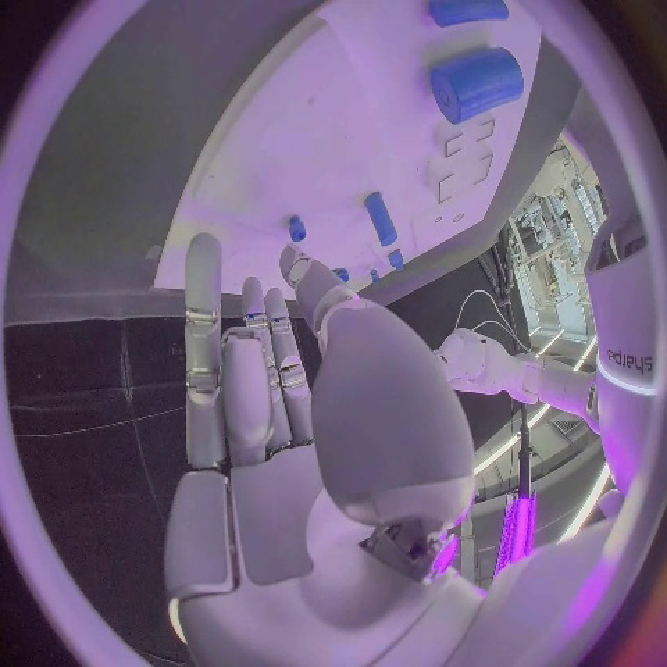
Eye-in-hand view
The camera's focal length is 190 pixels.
Query: I need to know: is the surface at (x=431, y=199) nearer the camera than the surface at (x=413, y=298) is?
Result: Yes.
Query: Estimate how far from the lens the surface at (x=488, y=307) is. (in centimeters) Round it. Spell it out.
Result: Sixty-two centimetres.
Query: Is the surface at (x=181, y=410) at a shallower depth than the surface at (x=220, y=154)?
Result: No.
Query: At what distance from the camera does the surface at (x=261, y=225) appear? (in centimeters) Round it. Spell it out.
Result: Fourteen centimetres.
Query: Please tell me the depth of the surface at (x=328, y=245) as seen from the camera. (in centimeters) Round it. Spell it out.
Result: Twenty-two centimetres.
